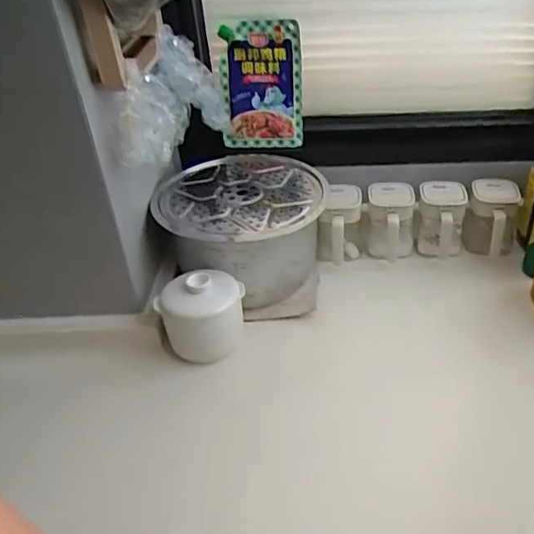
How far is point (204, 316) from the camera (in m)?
0.681
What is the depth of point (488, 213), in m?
0.870
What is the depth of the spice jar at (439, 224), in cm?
91.5
